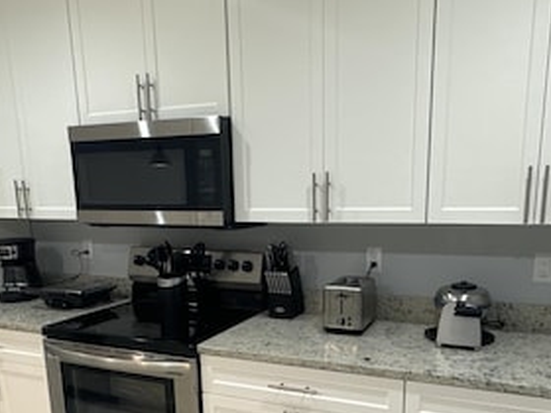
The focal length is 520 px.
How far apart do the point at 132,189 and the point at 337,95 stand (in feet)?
3.16

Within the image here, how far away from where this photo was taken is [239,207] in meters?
2.20

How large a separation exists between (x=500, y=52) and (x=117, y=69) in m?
1.58

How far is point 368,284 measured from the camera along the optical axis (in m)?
2.06

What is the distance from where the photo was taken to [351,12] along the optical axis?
1997 mm

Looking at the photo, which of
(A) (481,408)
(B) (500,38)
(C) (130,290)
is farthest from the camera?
(C) (130,290)

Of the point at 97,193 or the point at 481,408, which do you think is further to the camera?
the point at 97,193

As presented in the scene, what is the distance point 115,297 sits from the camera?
2803mm

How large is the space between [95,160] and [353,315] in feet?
4.38

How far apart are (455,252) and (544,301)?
1.31ft

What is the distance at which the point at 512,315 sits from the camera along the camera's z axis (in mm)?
2013

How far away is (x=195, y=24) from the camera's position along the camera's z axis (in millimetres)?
2272

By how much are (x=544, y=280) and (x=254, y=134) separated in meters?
1.30

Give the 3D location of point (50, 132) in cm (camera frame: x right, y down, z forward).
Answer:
(-106, -31, 263)

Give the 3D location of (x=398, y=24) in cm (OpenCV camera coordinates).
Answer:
(43, -60, 193)

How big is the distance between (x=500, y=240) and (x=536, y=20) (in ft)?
2.61

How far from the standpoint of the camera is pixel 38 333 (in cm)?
229

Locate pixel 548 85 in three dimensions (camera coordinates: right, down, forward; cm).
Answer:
(88, -37, 173)

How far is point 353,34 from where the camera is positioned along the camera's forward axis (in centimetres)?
199

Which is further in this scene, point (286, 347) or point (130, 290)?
point (130, 290)

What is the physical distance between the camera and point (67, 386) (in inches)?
86.3

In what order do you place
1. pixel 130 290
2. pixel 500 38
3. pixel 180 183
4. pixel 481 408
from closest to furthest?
pixel 481 408
pixel 500 38
pixel 180 183
pixel 130 290

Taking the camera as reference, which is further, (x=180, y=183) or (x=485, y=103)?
(x=180, y=183)
